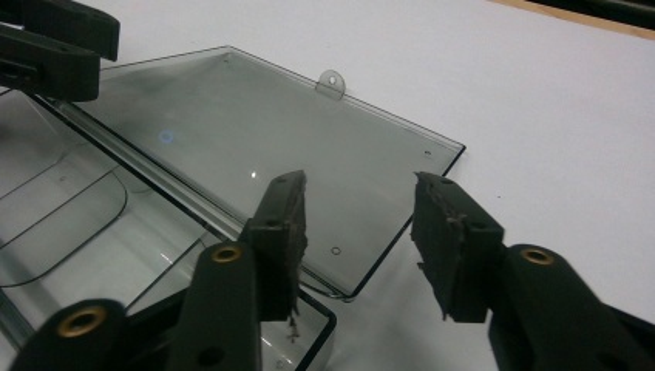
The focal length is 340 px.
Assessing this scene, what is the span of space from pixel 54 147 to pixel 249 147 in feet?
0.373

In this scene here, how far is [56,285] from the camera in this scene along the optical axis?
14.2 centimetres

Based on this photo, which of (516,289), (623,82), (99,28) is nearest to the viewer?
(516,289)

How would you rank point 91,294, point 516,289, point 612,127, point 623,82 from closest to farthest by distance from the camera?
point 516,289 → point 91,294 → point 612,127 → point 623,82

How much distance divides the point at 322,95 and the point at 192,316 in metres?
0.184

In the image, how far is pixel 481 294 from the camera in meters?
0.070

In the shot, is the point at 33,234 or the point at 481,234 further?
the point at 33,234

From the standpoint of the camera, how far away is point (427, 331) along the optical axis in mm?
130

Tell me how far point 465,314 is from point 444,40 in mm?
241

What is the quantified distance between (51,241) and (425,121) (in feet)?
0.670

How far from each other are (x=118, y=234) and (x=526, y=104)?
0.796 ft

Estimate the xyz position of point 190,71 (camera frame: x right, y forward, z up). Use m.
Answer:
(-0.097, 0.238, 0.081)

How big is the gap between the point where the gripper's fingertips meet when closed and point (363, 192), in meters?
0.060

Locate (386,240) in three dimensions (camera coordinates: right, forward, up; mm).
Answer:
(28, 155, -25)

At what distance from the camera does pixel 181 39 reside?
266mm

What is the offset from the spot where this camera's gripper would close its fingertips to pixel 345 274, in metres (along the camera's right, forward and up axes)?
(-0.001, 0.032, -0.032)

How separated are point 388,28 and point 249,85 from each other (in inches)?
4.97

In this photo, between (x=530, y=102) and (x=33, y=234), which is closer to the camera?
(x=33, y=234)

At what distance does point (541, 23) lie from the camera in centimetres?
27.3

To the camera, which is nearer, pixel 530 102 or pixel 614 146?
pixel 614 146

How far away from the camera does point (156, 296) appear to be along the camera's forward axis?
0.452ft

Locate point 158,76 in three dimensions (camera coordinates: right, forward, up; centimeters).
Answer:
(-11.9, 23.5, 7.6)

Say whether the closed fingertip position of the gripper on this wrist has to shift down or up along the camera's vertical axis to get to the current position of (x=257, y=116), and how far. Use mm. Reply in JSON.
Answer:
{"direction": "up", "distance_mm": 49}

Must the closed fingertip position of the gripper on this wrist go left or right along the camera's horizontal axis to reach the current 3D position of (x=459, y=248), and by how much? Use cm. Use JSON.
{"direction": "right", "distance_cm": 1.8}

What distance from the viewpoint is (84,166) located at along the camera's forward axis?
0.183m

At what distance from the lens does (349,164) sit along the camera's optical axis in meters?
0.183

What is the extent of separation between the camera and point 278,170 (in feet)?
0.593
